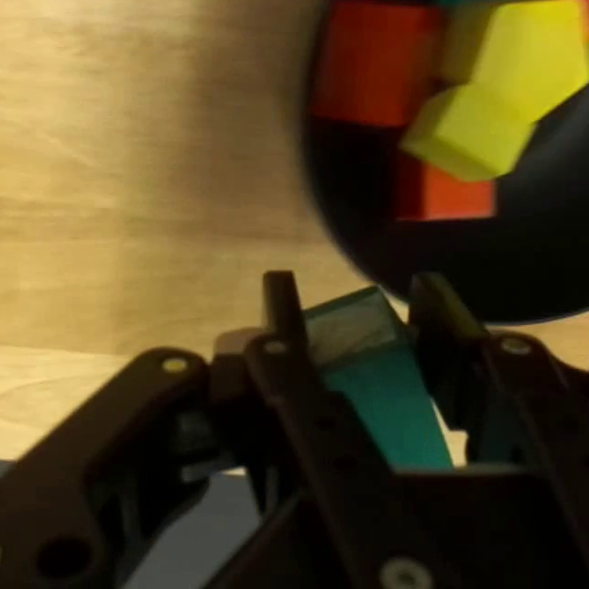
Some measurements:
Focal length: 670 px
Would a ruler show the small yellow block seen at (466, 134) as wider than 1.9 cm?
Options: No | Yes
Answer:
Yes
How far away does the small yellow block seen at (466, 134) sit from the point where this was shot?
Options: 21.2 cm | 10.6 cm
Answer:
21.2 cm
